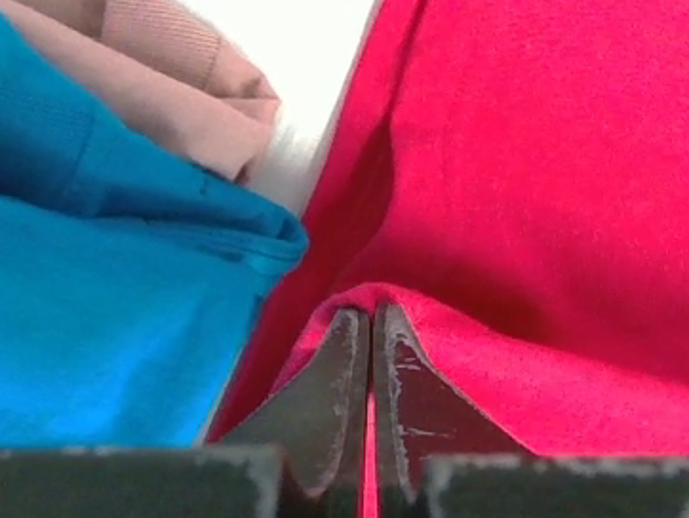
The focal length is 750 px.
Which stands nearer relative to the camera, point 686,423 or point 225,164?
point 225,164

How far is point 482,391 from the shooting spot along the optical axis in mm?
182

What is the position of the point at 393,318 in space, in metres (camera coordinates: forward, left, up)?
(0.134, -0.009, -0.011)

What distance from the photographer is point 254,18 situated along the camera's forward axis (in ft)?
0.556

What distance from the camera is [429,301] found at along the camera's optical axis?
176mm

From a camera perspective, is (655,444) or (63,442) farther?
(655,444)

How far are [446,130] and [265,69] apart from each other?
0.161 ft

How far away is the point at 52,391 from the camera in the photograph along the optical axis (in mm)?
147

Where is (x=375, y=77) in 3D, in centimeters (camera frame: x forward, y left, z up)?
(18.1, -0.8, 4.5)

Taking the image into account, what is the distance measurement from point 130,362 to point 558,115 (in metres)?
0.126

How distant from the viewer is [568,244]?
0.214 metres

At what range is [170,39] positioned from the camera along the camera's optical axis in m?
0.162

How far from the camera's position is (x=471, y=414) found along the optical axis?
9.1cm

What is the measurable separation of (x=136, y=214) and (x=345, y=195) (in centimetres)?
5.6

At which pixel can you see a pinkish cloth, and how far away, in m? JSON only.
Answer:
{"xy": [147, 37], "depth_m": 0.160}

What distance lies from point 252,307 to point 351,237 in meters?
0.032

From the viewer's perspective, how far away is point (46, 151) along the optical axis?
136 millimetres

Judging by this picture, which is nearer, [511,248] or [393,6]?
[393,6]
